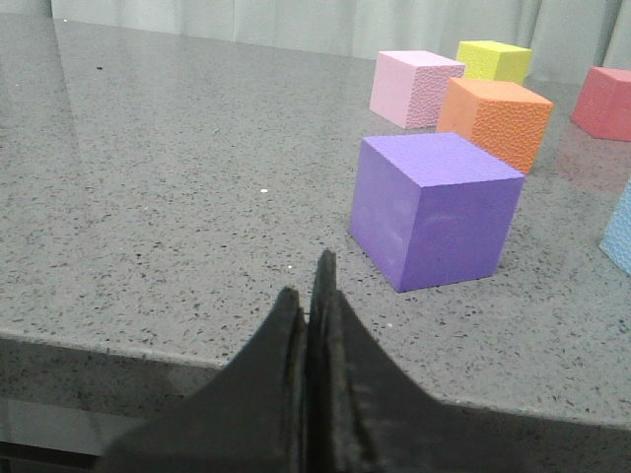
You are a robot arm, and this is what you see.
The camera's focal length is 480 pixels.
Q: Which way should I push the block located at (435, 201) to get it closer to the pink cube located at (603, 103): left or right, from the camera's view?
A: right
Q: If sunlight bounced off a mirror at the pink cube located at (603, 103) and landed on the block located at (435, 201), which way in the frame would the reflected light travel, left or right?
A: left
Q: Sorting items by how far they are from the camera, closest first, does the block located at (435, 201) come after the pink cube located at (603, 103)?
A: no
